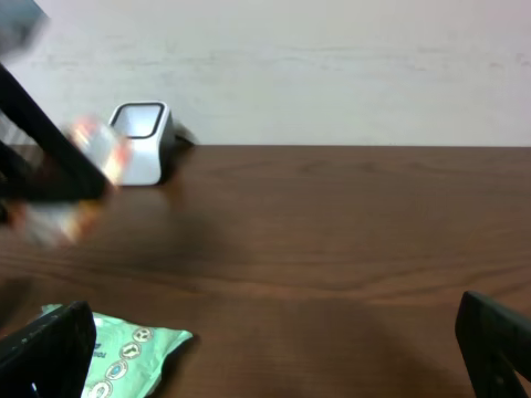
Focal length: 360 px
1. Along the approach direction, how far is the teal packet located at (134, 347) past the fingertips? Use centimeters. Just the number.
11
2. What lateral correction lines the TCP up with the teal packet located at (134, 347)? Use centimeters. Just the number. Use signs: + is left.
+10
